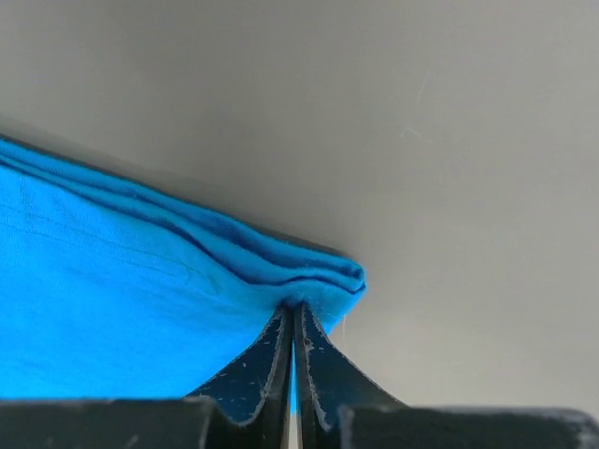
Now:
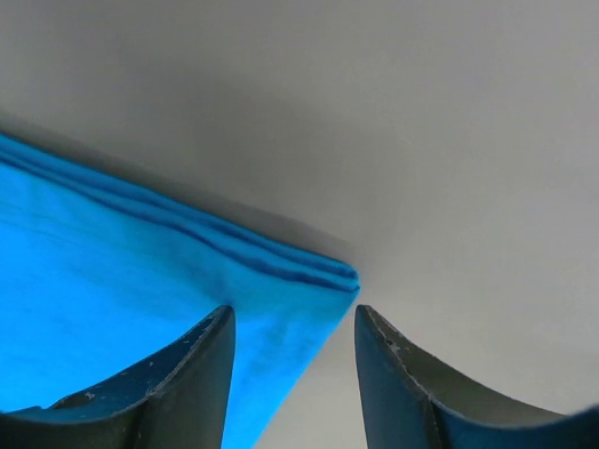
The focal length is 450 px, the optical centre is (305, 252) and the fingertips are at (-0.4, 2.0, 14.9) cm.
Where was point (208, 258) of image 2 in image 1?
[201, 261]
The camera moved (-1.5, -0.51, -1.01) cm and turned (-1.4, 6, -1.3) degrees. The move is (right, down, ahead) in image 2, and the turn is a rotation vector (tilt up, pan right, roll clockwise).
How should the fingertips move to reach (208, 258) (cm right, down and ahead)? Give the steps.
Match in image 1: (201, 261)
Lens distortion: small
Corrected for the turn = (201, 261) rotated by (1.4, -6, 1.3) degrees = (150, 247)
Disparity in x = 150 − 208 = -58 px
Pixels from centre = 150 − 305 = -155 px
Depth = (focal length × move right − pixels from centre × move ahead) / disparity = (450 × (-1.5) − (-155) × (-1.01)) / (-58) = (-675 − 156.55) / (-58) = -831.55 / (-58) = 14.3 cm
Right of the camera = (x − centre x) × depth / focal length = (208 − 305) × 14.3 / 450 = -3.1 cm
Down from the camera = (y − centre y) × depth / focal length = (258 − 252) × 14.3 / 450 = 0.2 cm
Offset = (right, down, depth) − fingertips = (-3.1, 0.2, 14.3) − (-0.4, 2.0, 14.9) = (-2.7, -1.8, -0.6) cm
Would closing now pinch that exact spot? maybe
